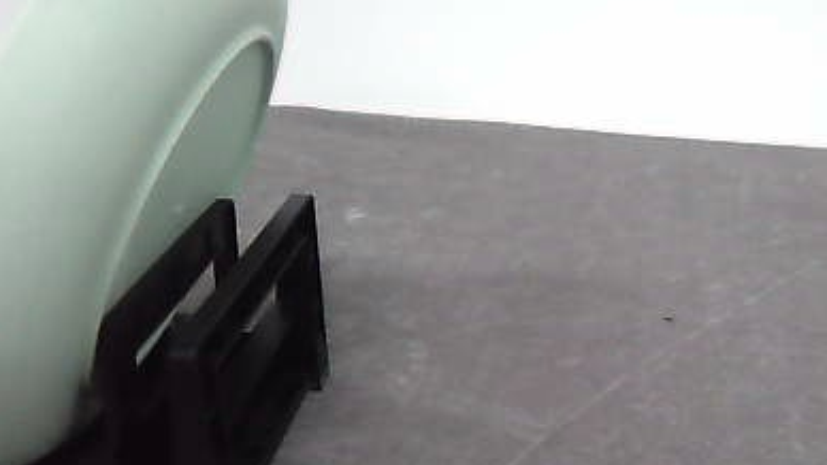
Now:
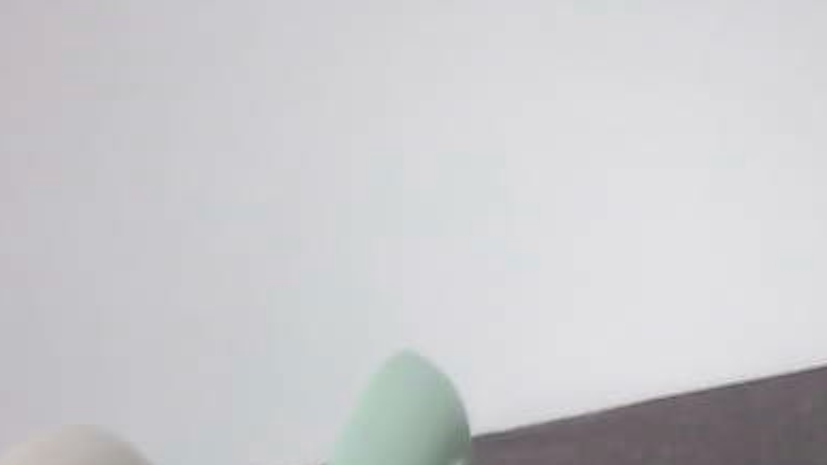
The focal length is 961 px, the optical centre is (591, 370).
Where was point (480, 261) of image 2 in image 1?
out of view
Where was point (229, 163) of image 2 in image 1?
out of view
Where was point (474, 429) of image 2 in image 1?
[284, 100]
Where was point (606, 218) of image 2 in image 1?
out of view
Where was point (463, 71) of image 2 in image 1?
out of view
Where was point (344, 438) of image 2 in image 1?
out of view
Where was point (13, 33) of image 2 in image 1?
out of view
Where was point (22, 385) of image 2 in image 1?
out of view
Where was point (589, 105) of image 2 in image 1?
out of view
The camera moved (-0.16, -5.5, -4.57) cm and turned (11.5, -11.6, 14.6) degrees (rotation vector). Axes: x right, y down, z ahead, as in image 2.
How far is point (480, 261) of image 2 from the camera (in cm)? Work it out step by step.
Same point in image 1: out of view, so can't triangulate
Estimated depth: about 73.9 cm
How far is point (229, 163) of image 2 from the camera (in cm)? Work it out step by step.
Same point in image 1: out of view, so can't triangulate
Estimated depth: about 72.4 cm
